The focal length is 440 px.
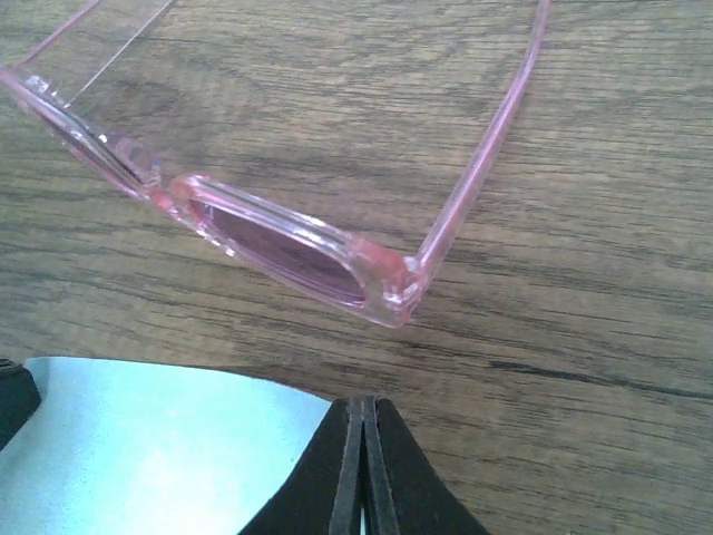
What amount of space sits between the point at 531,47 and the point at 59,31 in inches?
7.39

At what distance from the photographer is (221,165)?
5.75 inches

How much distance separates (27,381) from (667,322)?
18.1 cm

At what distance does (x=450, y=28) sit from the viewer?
14.0cm

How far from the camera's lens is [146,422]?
0.129m

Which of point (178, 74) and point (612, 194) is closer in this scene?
point (612, 194)

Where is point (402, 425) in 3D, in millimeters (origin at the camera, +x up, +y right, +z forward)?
(-28, 9, 78)

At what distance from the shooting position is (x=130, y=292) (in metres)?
0.142

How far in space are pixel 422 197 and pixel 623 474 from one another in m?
0.085

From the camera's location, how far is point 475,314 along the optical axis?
0.116 m

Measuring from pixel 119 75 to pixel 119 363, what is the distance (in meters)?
0.111

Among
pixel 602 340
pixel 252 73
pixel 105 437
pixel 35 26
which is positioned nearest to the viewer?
pixel 602 340

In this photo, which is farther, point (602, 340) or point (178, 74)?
point (178, 74)

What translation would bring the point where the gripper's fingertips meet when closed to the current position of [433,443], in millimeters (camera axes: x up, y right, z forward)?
(-11, 19, 16)

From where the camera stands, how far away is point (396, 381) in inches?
4.60

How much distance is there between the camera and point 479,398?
0.365 ft

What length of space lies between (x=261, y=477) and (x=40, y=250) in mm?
114

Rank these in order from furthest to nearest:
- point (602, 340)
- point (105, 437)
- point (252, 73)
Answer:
point (252, 73), point (105, 437), point (602, 340)

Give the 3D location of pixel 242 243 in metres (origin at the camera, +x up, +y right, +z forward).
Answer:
(0.007, -0.034, 0.134)

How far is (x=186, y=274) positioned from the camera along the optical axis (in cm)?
13.9

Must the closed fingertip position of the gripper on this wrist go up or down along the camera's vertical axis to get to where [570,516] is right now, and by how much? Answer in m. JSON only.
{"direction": "down", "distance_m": 0.024}

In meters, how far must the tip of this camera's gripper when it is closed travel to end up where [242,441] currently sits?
0.044

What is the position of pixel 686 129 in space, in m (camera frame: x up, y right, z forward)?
(0.037, 0.090, 0.116)

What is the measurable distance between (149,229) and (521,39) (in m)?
0.135

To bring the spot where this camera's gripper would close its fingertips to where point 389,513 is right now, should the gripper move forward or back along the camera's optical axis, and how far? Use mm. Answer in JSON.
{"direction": "back", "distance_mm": 40}

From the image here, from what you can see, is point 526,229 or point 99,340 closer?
point 526,229

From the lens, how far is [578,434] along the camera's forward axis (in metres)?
0.104
